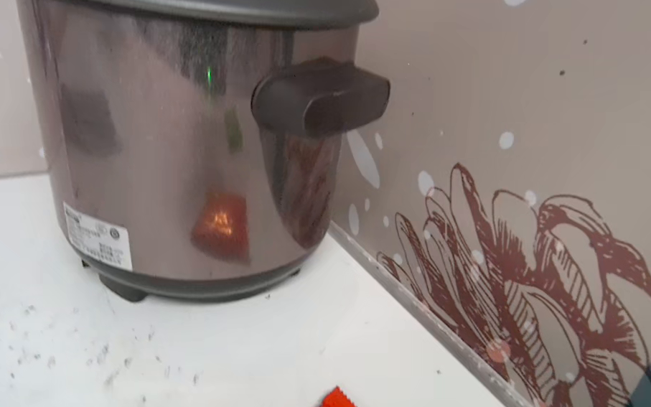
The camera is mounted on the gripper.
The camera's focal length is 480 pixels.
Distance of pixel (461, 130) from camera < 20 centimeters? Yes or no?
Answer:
No
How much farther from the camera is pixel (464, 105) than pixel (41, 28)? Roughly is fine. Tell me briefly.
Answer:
Something like 11 centimeters.
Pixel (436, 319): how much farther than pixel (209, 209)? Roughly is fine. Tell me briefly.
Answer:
It's 16 centimeters deeper.
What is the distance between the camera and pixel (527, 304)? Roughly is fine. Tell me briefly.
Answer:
I'd estimate 33 centimeters.
